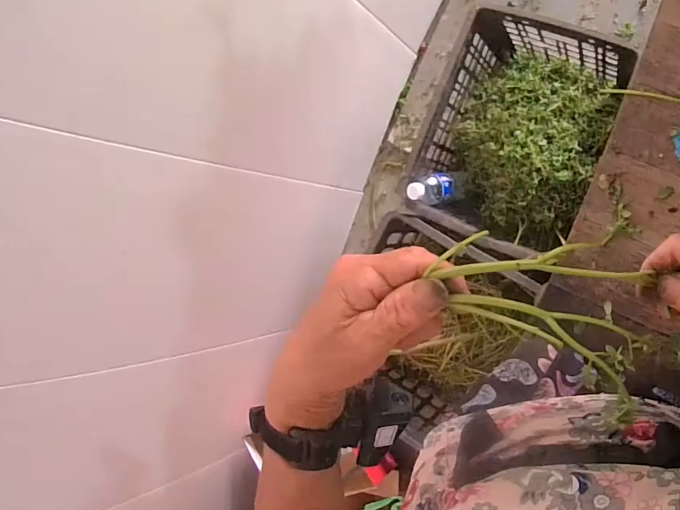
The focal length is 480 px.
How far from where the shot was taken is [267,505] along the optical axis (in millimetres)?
301

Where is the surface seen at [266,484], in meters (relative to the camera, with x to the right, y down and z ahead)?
(-0.062, 0.158, 0.302)

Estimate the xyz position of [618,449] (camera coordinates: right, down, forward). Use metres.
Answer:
(0.184, 0.147, 0.275)

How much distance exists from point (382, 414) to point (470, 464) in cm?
10.7

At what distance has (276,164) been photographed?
36.17 inches

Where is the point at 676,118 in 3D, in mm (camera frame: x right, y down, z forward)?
(258, -105, 290)

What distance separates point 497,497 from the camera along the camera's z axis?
0.812 ft

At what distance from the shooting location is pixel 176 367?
1.016 meters

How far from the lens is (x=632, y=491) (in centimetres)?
22.0

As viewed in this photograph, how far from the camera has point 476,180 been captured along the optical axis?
37.51 inches

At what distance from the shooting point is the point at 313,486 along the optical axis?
0.295 metres

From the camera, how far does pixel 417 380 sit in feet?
3.941

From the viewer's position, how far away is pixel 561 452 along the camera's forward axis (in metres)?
0.289
